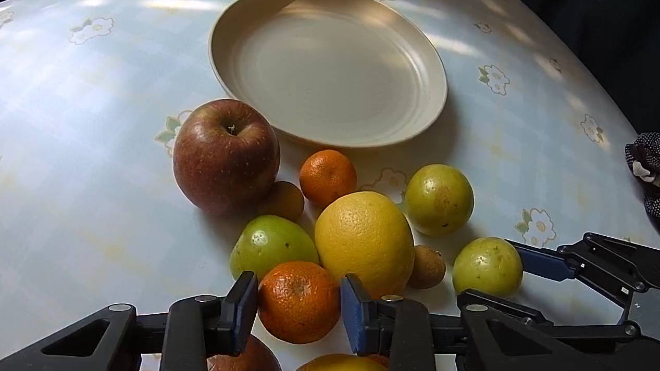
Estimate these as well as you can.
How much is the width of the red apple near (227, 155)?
about 6.3 cm
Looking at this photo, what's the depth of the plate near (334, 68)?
about 32.3 cm
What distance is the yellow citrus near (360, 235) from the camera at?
about 20.1 cm
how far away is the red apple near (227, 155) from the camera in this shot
about 20.1 cm
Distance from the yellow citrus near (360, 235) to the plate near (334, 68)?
about 17.7 cm
